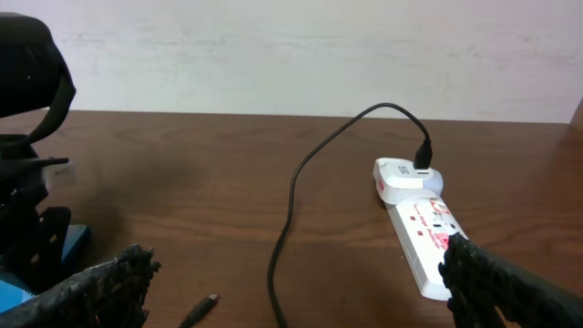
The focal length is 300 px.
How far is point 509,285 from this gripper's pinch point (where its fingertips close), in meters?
0.058

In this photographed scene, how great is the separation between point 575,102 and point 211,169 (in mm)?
698

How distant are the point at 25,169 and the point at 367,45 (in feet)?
1.675

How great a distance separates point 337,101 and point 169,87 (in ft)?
1.100

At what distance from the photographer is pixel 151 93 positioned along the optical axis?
1.955 ft

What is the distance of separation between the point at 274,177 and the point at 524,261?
11.82 inches

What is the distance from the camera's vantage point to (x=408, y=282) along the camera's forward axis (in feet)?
0.907

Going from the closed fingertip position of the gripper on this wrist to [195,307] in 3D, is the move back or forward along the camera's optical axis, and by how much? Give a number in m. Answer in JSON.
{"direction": "forward", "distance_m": 0.156}

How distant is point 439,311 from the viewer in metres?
0.253

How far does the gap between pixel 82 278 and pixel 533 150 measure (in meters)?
0.629

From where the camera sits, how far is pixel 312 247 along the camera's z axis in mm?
315

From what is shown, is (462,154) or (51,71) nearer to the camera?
(51,71)

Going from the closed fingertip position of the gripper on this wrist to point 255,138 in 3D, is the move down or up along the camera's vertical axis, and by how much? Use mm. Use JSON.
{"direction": "up", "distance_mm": 79}

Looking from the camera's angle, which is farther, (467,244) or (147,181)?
(147,181)

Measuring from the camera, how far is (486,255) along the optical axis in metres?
0.076

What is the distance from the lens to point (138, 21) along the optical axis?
20.74 inches

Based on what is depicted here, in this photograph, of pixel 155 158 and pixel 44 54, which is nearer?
pixel 44 54

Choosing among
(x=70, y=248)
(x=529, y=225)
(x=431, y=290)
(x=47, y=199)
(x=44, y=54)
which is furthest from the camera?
(x=47, y=199)

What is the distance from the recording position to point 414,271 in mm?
282

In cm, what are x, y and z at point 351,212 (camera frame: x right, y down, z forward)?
(7.6, 6.1, 36.0)

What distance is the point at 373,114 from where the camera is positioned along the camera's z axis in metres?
0.608

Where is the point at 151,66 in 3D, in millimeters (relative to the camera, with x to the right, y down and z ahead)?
(-264, -186, 566)

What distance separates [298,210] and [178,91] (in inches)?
15.11

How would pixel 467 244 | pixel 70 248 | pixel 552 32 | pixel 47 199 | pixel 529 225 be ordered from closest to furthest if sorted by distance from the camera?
pixel 467 244 < pixel 70 248 < pixel 529 225 < pixel 47 199 < pixel 552 32

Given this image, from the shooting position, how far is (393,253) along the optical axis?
30.6 centimetres

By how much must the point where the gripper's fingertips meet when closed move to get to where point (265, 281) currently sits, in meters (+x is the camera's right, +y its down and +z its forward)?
(-0.022, 0.077, 0.183)

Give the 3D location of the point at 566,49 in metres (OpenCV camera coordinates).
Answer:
(0.497, -0.203, 0.526)
